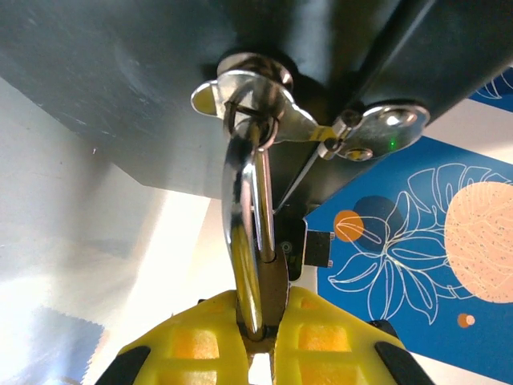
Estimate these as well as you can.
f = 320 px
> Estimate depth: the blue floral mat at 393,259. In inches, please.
24
